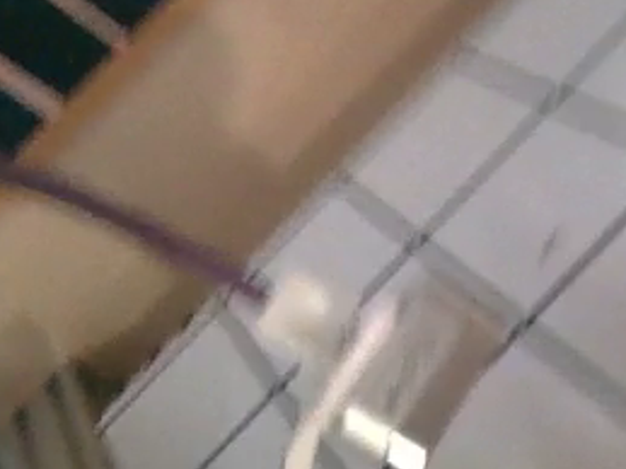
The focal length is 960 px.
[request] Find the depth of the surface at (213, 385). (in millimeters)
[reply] 514mm or so.
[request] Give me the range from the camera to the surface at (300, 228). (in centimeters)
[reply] Somewhere near 55.9cm.
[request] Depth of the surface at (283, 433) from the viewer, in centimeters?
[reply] 44.9cm, roughly.
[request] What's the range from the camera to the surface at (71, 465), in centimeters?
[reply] Depth: 55.2cm.
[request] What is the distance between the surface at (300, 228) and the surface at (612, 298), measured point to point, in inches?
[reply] Somewhere around 9.1in.
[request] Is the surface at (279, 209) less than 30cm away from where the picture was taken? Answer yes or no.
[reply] no
